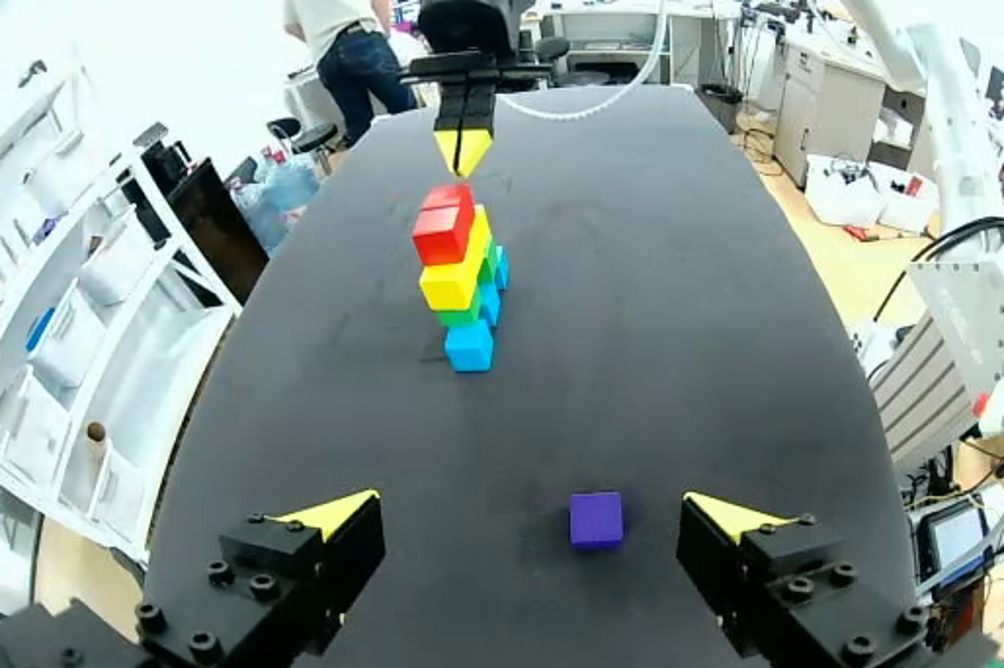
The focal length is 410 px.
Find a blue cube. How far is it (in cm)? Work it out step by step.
Position in the image: (467, 344)
Endpoints: (445, 348), (492, 343)
Apparent size = √((492 - 445)² + (348 - 343)²) = 47 px
True size ≈ 3.7 cm
Depth = focal length × true size / apparent size = 410 × 3.7 / 47 = 32.3 cm
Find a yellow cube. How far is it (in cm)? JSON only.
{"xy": [446, 286], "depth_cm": 28.1}
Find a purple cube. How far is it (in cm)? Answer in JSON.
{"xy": [594, 510], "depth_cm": 22.9}
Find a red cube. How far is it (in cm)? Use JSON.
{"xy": [442, 231], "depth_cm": 26.4}
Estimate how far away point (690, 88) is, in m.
0.69
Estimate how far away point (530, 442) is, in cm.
29.4
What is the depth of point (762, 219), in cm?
41.2
